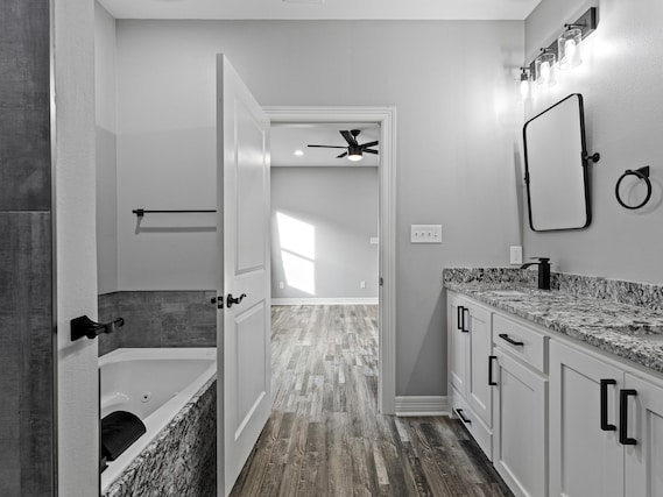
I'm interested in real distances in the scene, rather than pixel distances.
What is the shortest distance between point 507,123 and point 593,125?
740 millimetres

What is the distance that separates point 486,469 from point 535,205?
154cm

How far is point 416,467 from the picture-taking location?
211cm

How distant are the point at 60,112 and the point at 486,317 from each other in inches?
73.7

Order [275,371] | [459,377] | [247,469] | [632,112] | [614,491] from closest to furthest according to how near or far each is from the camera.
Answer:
[614,491]
[632,112]
[247,469]
[459,377]
[275,371]

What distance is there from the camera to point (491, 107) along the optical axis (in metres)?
2.77

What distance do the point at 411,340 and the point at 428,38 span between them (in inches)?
78.6

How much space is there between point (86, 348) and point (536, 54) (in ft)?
9.35

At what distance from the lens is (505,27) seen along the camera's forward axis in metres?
2.75

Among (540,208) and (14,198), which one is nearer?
(14,198)

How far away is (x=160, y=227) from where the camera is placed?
2759 millimetres

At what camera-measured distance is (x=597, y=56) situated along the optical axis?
2.05 meters

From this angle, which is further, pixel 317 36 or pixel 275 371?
pixel 275 371

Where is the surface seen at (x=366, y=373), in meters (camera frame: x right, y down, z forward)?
(0.31, 1.08, 3.67)

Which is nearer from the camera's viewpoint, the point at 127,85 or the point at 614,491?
the point at 614,491

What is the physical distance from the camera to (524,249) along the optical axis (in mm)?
2763

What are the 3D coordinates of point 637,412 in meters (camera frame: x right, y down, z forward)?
(0.76, 0.41, 1.03)

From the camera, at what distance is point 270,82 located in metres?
2.78

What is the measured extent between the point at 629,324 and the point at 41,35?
178 centimetres

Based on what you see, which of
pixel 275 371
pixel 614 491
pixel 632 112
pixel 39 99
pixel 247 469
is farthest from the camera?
pixel 275 371

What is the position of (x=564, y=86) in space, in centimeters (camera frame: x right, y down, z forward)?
(131, -91, 234)

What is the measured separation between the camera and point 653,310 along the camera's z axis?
163cm

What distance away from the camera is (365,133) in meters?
5.48
